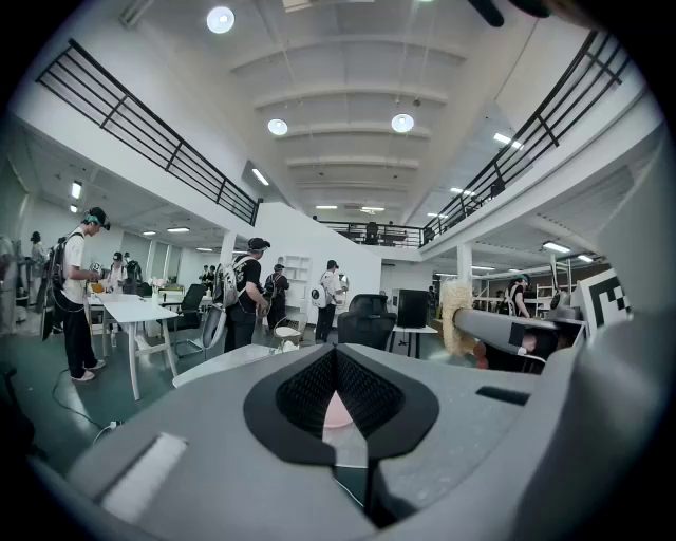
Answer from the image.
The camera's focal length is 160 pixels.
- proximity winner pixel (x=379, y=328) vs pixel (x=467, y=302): pixel (x=467, y=302)
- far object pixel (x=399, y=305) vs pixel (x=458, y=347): pixel (x=399, y=305)
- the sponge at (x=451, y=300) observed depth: 0.5 feet
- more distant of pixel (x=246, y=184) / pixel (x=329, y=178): pixel (x=329, y=178)
